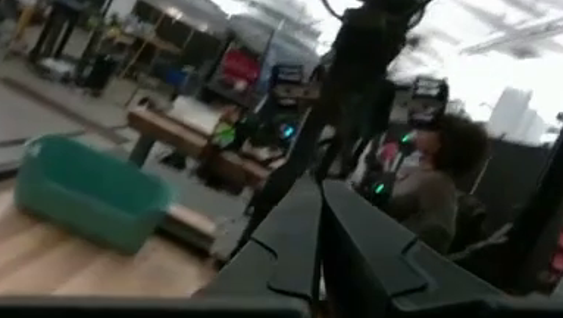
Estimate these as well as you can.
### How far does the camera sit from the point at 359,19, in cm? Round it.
The depth is 48 cm.

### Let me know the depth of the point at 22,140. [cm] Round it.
Roughly 345 cm.

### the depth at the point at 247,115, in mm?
1992 mm.

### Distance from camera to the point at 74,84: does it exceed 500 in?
No.

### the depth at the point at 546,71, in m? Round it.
It's 4.44 m away.

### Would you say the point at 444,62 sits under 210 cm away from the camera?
No.

